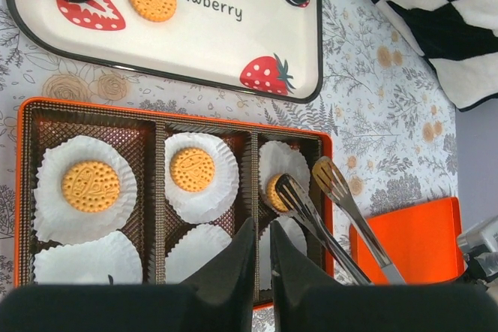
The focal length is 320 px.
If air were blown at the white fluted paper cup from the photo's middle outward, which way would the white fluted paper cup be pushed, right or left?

left

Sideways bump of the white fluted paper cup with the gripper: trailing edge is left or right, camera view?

right

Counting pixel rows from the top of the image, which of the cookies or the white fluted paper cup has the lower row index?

the cookies

